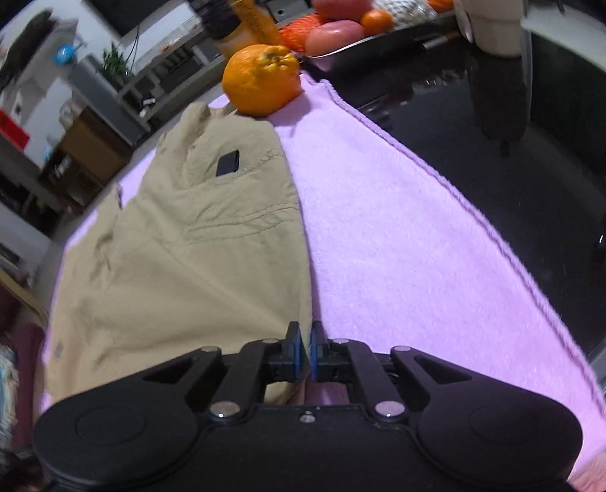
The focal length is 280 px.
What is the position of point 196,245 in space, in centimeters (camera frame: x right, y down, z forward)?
(-9.3, -1.4, 22.0)

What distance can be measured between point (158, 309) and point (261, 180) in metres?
0.13

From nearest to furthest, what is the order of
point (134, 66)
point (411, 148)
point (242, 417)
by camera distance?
point (242, 417), point (411, 148), point (134, 66)

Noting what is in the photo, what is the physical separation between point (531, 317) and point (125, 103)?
2.44 meters

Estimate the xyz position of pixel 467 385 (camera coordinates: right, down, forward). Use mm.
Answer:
(42, 33, 61)

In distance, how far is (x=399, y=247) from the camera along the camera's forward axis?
0.17 m

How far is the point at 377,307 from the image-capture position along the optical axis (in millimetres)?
156

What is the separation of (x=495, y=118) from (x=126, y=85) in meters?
2.32

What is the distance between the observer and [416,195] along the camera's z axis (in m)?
0.18

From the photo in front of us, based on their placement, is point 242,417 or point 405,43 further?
point 405,43

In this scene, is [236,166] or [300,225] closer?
[300,225]

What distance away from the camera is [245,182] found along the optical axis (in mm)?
233

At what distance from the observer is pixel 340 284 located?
0.17 metres

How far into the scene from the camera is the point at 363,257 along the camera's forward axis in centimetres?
17.4

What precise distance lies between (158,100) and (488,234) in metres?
2.38

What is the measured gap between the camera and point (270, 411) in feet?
0.19

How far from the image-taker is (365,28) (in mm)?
253

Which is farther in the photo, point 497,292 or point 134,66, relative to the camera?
point 134,66

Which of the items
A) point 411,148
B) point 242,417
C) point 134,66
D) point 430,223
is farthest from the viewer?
point 134,66

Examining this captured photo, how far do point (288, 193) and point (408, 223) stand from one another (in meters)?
0.09

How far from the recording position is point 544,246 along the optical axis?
0.410 feet

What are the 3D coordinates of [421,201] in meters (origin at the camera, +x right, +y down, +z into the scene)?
(0.075, -0.040, 0.175)

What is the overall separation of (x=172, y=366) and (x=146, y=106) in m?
2.40
